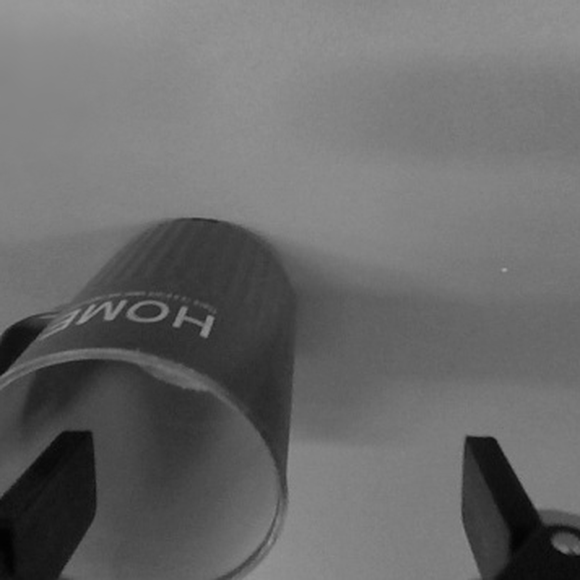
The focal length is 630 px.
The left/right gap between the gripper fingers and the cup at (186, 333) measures 2.5 cm to the left.
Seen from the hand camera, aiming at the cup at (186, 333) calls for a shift up.
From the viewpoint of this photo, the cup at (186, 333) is 16.1 cm away.
